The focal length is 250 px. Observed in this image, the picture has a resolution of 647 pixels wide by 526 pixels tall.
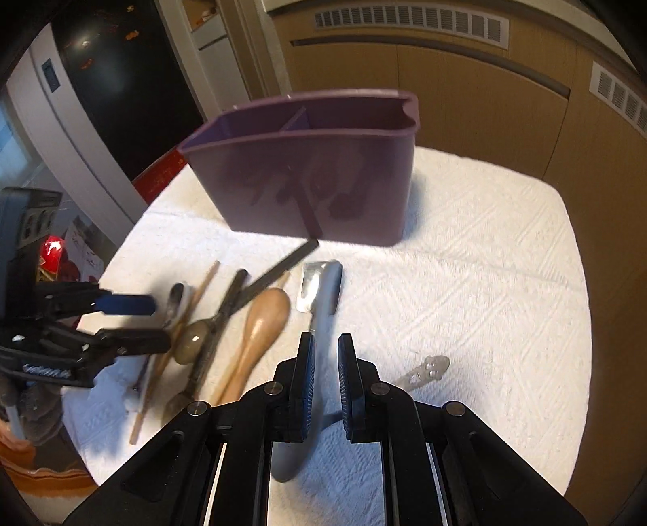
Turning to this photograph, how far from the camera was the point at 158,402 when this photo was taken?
0.16m

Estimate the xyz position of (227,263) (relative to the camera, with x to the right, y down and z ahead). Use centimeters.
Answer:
(-9.4, -1.0, 22.7)

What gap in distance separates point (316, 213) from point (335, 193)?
0.095 feet

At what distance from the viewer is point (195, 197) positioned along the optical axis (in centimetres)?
30.2

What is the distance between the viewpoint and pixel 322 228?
0.679ft

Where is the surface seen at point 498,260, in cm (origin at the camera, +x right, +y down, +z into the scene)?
(15.3, -1.2, 18.0)

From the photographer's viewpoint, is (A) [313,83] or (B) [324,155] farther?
(A) [313,83]

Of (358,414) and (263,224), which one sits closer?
(358,414)

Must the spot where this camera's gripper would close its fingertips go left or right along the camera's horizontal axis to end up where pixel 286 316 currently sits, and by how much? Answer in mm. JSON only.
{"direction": "left", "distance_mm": 30}

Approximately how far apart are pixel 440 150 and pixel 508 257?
0.56 meters

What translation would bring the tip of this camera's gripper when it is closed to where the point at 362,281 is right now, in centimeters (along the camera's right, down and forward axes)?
(2.9, -3.1, 6.5)

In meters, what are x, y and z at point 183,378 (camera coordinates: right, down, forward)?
(-0.119, 0.088, 0.172)

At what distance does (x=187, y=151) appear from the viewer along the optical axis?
6.36 inches

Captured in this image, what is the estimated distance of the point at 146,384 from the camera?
172 mm

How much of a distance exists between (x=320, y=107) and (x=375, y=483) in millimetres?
286

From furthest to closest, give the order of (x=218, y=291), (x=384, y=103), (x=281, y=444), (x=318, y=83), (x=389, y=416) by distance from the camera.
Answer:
(x=318, y=83) → (x=218, y=291) → (x=384, y=103) → (x=281, y=444) → (x=389, y=416)

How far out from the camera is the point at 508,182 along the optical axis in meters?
0.23

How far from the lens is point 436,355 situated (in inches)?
6.07

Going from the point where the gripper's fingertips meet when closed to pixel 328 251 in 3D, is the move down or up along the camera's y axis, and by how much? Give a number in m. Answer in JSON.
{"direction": "up", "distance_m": 0.056}

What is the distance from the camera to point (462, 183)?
23.3 cm

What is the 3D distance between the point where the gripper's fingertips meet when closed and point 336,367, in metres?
0.04

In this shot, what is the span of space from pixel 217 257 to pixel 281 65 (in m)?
0.93

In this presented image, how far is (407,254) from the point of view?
0.20 meters

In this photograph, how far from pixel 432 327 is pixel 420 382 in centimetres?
4.1

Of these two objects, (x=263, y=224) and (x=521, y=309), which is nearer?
(x=521, y=309)

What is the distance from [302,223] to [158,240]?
209 mm

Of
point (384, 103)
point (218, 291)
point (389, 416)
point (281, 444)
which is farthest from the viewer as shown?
point (218, 291)
